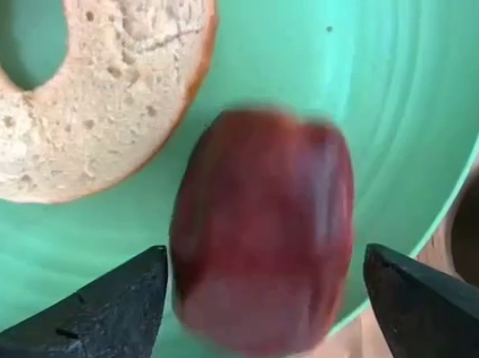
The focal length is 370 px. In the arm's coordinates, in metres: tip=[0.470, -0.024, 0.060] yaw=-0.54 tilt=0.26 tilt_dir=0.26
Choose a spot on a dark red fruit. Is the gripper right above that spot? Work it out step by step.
Dark red fruit: at (263, 228)
Spot straight below the gripper: (279, 265)
Error right in the picture ≈ -0.007 m
Error up in the picture ≈ 0.013 m
Picture right, in the arm's axes = (cos(yaw), sin(yaw)) = (cos(-0.54), sin(-0.54)) = (0.858, -0.514)
Picture up, in the arm's axes = (-sin(yaw), cos(yaw)) = (0.514, 0.858)
Move = error right * picture right + error up * picture up = -0.007 * (0.858, -0.514) + 0.013 * (0.514, 0.858) = (0.001, 0.015) m
New position = tip + move = (0.470, -0.024) + (0.001, 0.015) = (0.471, -0.009) m
Length of the move = sqrt(0.001^2 + 0.015^2) = 0.015 m
Lined up (within 0.02 m)? 0.015 < 0.02, so yes
